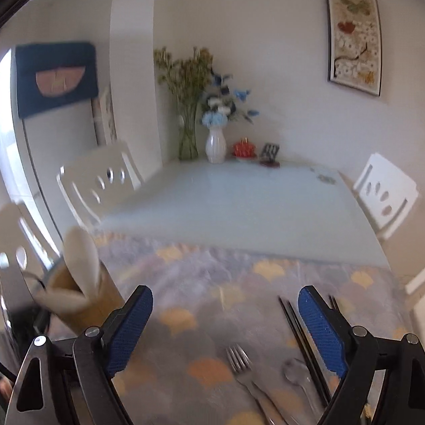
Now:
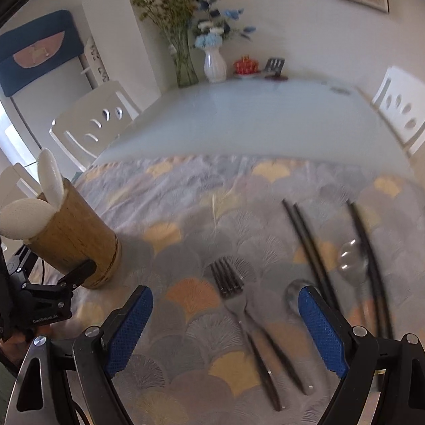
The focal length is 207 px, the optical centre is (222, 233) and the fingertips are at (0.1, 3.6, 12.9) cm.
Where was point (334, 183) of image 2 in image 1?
[319, 280]
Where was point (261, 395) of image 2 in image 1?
out of view
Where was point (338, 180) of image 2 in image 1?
[322, 277]
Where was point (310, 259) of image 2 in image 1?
[300, 344]
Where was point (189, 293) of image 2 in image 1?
[206, 370]
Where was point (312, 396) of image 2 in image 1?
out of view
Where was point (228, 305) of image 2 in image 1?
[239, 379]
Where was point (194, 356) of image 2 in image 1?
[213, 417]
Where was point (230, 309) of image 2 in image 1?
[240, 382]
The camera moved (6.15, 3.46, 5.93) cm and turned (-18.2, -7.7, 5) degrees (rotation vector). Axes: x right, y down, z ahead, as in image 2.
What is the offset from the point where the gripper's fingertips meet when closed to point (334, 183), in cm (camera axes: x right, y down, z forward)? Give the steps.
Match in image 1: (319, 280)
Lens distortion: too large to triangulate
Estimated depth ~ 26.2 cm
Right of the camera ~ 16.3 cm
Down from the camera ~ -7.3 cm
Offset = (right, down, depth) - fingertips = (16.3, -7.3, 26.2) - (0.1, 3.6, 12.9) = (16.2, -10.9, 13.3) cm
Between the fingers? no
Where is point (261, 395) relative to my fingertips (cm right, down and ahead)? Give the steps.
Match in image 1: out of view, so can't triangulate
Estimated depth ~ 14.5 cm
Right of the camera ~ 3.6 cm
Down from the camera ~ 14.9 cm
Offset = (right, down, depth) - fingertips = (3.6, 14.9, 14.5) - (0.1, 3.6, 12.9) = (3.5, 11.3, 1.6) cm
Between the fingers? no
